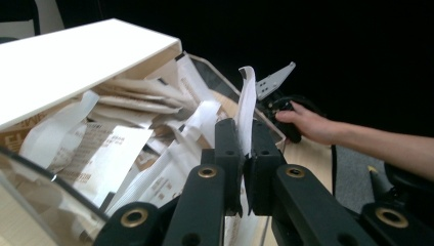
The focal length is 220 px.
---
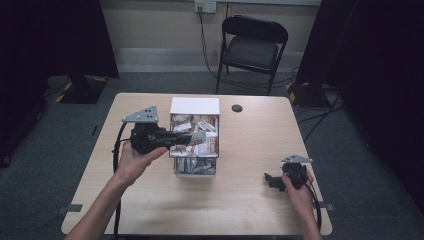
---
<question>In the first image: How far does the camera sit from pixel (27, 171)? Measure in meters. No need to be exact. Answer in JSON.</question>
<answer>{"estimate_m": 0.09}</answer>
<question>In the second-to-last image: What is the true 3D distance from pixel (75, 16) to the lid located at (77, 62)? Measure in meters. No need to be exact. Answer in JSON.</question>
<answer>{"estimate_m": 1.43}</answer>
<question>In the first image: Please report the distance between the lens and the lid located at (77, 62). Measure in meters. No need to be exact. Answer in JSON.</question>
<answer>{"estimate_m": 0.12}</answer>
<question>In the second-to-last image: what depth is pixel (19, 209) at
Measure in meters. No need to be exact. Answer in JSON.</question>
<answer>{"estimate_m": 0.09}</answer>
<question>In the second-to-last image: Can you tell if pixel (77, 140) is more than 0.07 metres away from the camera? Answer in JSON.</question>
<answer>{"estimate": true}</answer>
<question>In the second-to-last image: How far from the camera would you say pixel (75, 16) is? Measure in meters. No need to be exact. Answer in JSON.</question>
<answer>{"estimate_m": 1.23}</answer>
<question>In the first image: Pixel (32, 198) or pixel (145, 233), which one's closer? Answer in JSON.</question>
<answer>{"estimate": "pixel (145, 233)"}</answer>
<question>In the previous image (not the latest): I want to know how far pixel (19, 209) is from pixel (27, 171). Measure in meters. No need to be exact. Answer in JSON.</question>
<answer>{"estimate_m": 0.02}</answer>
